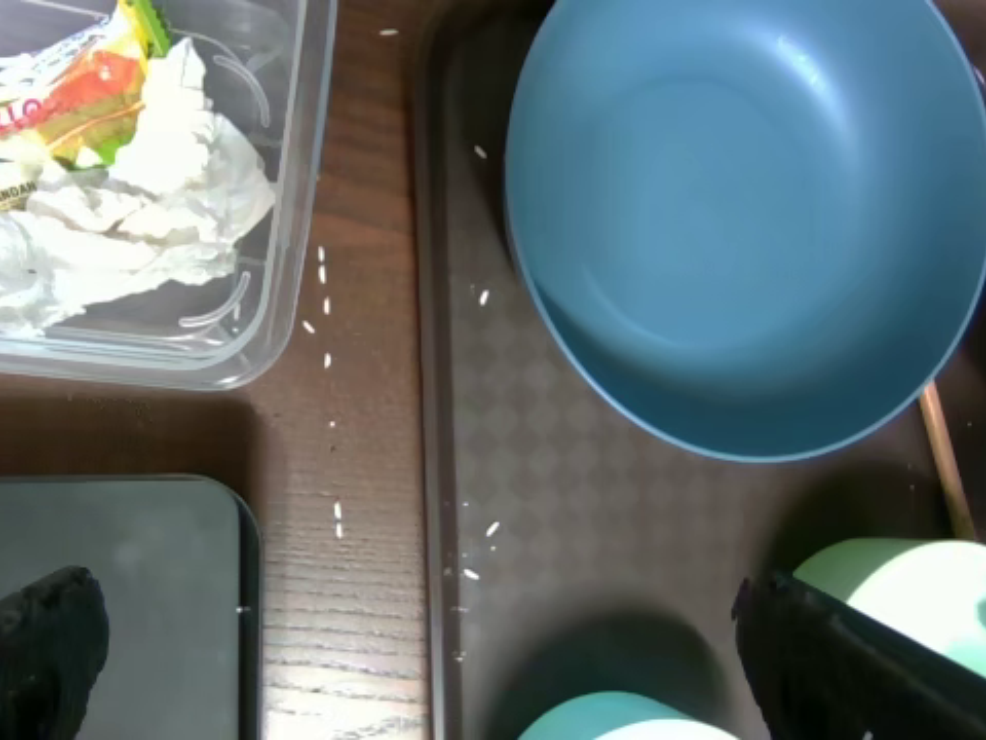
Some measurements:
<question>Mirror this picture across its vertical midline: is the white tissue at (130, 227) now left or right of centre?
[A] left
[B] right</question>
<answer>B</answer>
<question>If this photo were flipped horizontally, would the white tissue appear on the left or right side of the gripper?
[A] left
[B] right</question>
<answer>B</answer>
